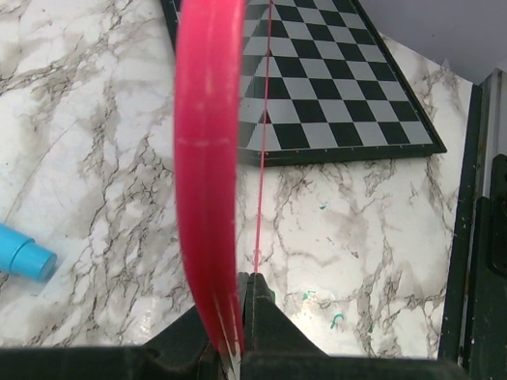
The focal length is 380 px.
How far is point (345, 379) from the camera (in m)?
0.033
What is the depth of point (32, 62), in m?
0.389
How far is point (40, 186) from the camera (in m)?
0.330
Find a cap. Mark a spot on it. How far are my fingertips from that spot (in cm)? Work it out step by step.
Where the fingertips would meet: at (239, 283), depth ≈ 14.9 cm
Cap: at (33, 262), depth ≈ 27.7 cm
Ahead = object depth − fingertip depth = 27.7 − 14.9 = 12.8 cm
Right of the fingertips ≈ -15.8 cm
Down from the fingertips ≈ 0.1 cm
Straight-line distance = √(ahead² + right² + down²) = √(12.8² + (-15.8)² + 0.1²) = 20.3 cm
